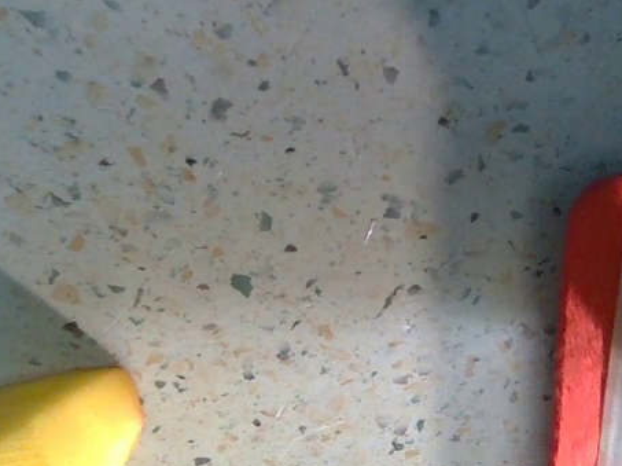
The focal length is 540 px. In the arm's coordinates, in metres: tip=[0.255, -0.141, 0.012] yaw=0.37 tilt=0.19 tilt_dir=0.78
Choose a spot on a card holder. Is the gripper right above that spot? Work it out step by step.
Card holder: pixel (586, 320)
Spot straight below the gripper: (385, 372)
Gap right in the image ≈ 0.036 m
Gap up in the image ≈ 0.011 m
Image right, in the arm's axes = (cos(yaw), sin(yaw)) = (cos(0.37), sin(0.37)) = (0.932, 0.362)
Image up, in the arm's axes = (-sin(yaw), cos(yaw)) = (-0.362, 0.932)
Move = gap right · image right + gap up · image up = 0.036 · (0.932, 0.362) + 0.011 · (-0.362, 0.932) = (0.030, 0.023) m
Target = tip + move = (0.255, -0.141) + (0.030, 0.023) = (0.285, -0.118) m
Length of the move = √(0.030² + 0.023²) = 0.038 m
Lined up (within 0.02 m)? 0.038 ≥ 0.02, so no
